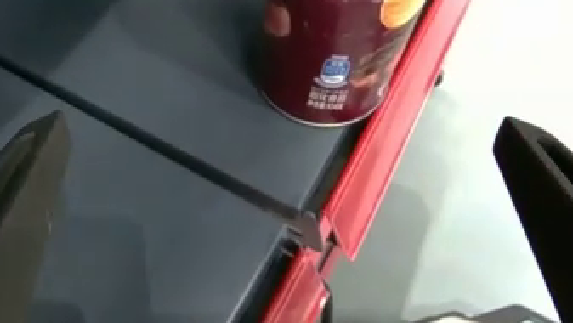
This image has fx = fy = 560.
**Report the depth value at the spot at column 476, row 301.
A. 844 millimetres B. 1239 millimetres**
B. 1239 millimetres

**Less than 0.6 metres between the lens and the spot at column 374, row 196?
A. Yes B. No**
A. Yes

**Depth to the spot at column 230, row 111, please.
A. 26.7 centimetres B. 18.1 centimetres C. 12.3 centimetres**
A. 26.7 centimetres

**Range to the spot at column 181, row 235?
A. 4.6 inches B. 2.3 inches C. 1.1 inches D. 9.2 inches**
D. 9.2 inches

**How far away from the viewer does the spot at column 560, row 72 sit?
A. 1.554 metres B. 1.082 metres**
A. 1.554 metres

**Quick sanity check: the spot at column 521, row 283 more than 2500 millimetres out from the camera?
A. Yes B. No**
B. No

